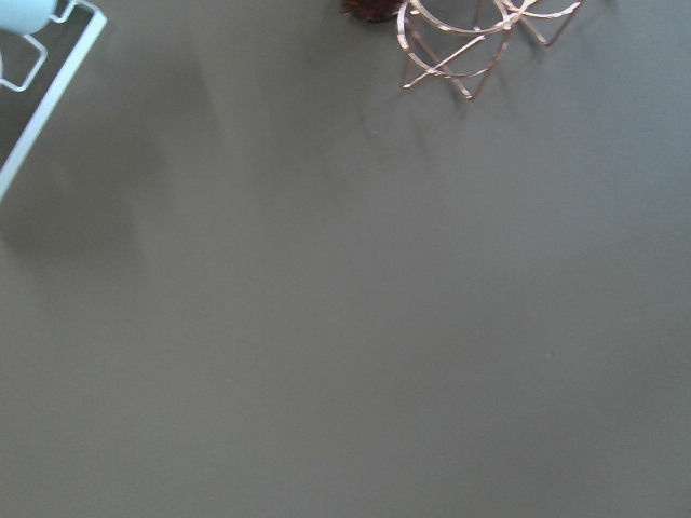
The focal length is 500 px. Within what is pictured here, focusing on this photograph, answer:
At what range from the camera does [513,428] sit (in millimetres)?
401

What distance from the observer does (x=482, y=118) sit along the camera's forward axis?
425 millimetres

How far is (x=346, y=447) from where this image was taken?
1.312 ft

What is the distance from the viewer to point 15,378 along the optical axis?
409 millimetres

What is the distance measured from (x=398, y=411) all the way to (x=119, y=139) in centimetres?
32.5

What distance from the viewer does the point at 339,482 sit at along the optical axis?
39.6 centimetres

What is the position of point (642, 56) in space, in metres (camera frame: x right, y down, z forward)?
(0.256, -0.177, 0.431)

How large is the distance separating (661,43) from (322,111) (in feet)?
0.985

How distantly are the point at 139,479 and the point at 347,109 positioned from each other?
0.345m

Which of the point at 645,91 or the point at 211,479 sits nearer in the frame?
the point at 211,479

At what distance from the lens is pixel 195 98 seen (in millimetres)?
429

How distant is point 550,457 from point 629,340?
4.51 inches

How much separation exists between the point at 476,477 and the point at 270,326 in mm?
203

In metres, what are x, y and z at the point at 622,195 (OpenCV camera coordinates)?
(0.230, -0.055, 0.418)

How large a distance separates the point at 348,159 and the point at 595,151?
208mm

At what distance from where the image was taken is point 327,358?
0.408 m

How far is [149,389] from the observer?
40.6cm

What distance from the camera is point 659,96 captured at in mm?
427

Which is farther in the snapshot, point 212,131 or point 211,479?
point 212,131

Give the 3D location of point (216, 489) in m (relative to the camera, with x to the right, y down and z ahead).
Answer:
(-0.102, 0.180, 0.396)
